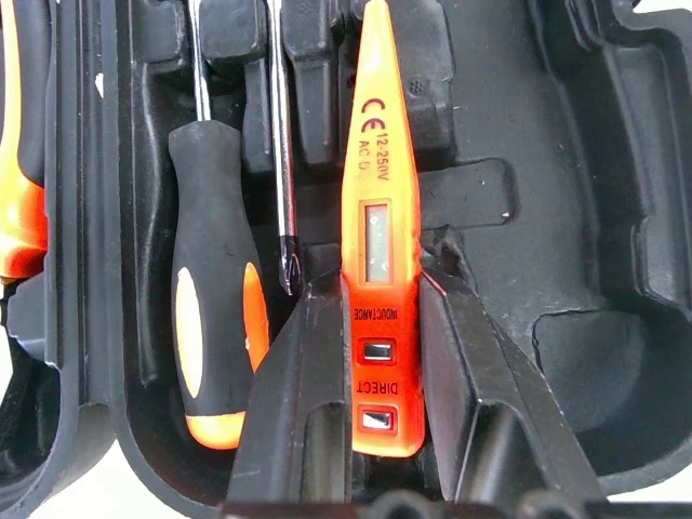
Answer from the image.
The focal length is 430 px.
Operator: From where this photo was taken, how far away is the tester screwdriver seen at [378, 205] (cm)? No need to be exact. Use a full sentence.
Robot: The tester screwdriver seen at [378, 205] has a depth from the camera of 9 centimetres.
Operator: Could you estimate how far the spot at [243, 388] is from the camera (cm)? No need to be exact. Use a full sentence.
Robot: The distance between the lens and the spot at [243, 388] is 10 centimetres.
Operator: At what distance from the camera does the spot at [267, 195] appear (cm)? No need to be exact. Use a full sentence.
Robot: Along the camera's viewing axis, the spot at [267, 195] is 11 centimetres out.
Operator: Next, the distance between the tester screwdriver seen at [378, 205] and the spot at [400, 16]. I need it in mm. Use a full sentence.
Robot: The segment joining the tester screwdriver seen at [378, 205] and the spot at [400, 16] has a length of 52 millimetres.
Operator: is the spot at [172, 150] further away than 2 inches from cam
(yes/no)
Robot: Yes
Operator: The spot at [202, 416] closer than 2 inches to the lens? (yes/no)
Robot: No
